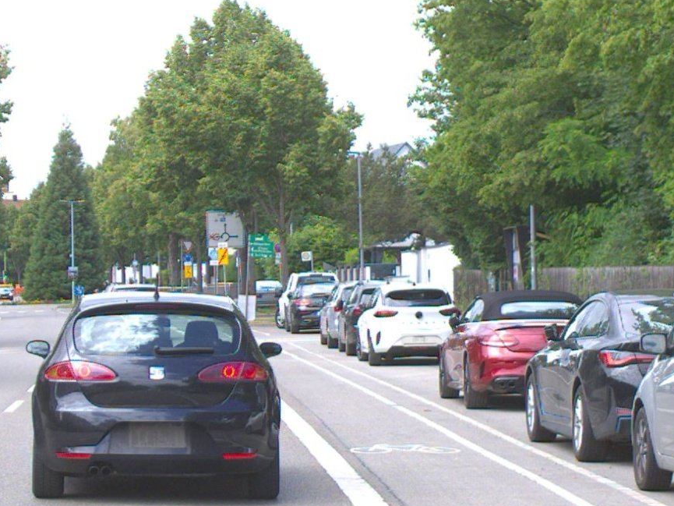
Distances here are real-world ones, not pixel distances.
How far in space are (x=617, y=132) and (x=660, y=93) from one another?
13126 millimetres

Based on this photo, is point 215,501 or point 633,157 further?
point 633,157

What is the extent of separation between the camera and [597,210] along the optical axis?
5700cm

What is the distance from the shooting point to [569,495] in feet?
63.4

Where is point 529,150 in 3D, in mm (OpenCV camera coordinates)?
(4045, -2149, 56580)

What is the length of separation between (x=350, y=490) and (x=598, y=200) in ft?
124

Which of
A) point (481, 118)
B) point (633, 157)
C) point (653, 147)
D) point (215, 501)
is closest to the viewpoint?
point (215, 501)

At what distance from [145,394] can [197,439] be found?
1.46ft

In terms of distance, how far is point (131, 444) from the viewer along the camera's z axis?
17311mm

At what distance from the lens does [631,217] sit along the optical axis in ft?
170

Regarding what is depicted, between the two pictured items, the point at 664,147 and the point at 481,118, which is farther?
the point at 481,118

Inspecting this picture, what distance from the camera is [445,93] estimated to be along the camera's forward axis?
70550mm

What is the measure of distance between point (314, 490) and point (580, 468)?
320cm

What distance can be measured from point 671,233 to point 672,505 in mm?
29171

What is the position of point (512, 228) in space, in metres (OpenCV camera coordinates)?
(4.55, -0.64, 69.82)

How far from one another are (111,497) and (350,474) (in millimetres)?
3872

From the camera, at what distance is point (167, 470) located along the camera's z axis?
17.4 meters

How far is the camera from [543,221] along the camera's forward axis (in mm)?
64035

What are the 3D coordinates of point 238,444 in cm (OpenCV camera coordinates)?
(-64, 125, 1745)

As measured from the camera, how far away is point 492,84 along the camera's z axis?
216ft

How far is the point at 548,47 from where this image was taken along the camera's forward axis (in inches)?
2309

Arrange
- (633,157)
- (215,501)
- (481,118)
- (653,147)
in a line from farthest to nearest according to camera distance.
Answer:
(481,118) → (633,157) → (653,147) → (215,501)
